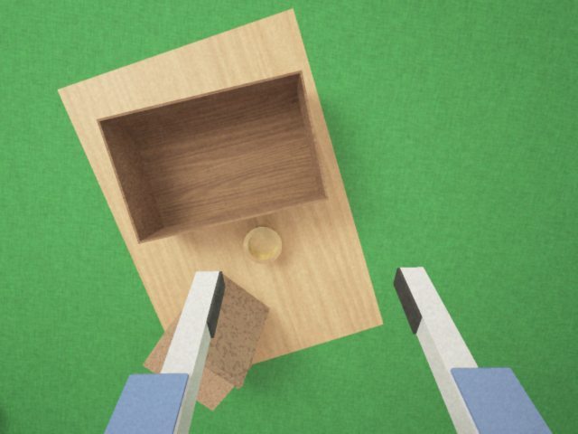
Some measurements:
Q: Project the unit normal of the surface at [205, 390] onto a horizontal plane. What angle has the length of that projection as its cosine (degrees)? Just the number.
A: 90
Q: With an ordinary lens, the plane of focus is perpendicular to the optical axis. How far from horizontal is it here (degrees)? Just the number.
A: 11
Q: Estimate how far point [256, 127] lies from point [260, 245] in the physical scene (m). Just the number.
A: 0.120
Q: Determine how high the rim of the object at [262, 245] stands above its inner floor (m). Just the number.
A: 0.014
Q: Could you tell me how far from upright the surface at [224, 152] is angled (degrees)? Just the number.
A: 90
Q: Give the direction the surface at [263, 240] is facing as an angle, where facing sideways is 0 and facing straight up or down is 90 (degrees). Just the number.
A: 90
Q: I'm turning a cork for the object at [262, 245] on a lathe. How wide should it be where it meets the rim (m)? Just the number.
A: 0.030
